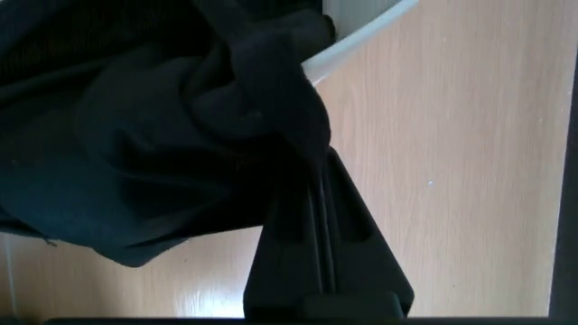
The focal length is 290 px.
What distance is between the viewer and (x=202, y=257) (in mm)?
456

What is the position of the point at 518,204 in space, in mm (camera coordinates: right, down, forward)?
(320, 57, 394)

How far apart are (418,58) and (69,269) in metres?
0.645

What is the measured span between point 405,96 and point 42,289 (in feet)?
2.214

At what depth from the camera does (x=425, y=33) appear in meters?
0.385

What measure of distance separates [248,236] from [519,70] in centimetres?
43.9

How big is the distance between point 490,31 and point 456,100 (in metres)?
0.098

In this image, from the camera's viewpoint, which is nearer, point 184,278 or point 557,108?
point 557,108

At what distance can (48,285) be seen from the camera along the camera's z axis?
498mm

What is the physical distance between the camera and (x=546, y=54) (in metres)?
0.372

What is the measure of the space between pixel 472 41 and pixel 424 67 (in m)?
0.070

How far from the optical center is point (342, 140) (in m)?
0.412

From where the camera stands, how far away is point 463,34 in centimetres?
38.0

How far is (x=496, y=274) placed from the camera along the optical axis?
40.7 cm

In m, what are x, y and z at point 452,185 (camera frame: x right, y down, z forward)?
(0.231, 0.031, 0.402)

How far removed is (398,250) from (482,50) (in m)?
0.295

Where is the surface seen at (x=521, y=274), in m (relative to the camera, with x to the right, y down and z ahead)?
(0.331, 0.157, 0.403)

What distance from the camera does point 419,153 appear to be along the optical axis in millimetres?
402

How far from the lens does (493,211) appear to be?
1.309 ft
